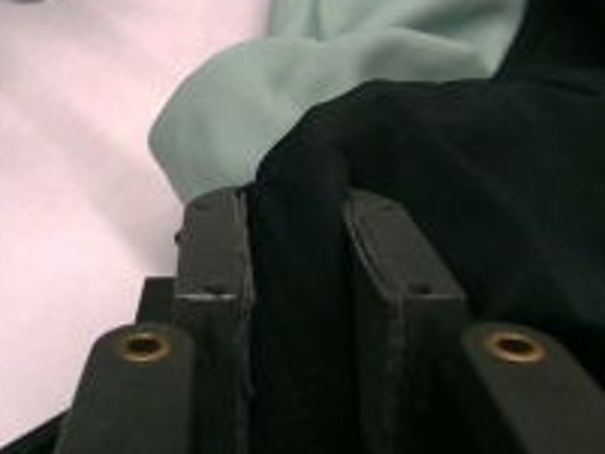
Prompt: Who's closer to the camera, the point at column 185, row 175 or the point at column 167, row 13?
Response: The point at column 185, row 175.

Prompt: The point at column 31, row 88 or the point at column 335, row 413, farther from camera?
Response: The point at column 31, row 88.

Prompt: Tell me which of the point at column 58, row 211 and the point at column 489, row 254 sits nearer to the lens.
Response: The point at column 489, row 254.

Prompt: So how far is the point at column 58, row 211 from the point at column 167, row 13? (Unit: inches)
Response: 3.1 inches.

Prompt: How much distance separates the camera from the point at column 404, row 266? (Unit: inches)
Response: 3.2 inches.

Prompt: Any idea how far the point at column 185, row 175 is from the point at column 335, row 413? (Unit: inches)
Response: 2.9 inches.

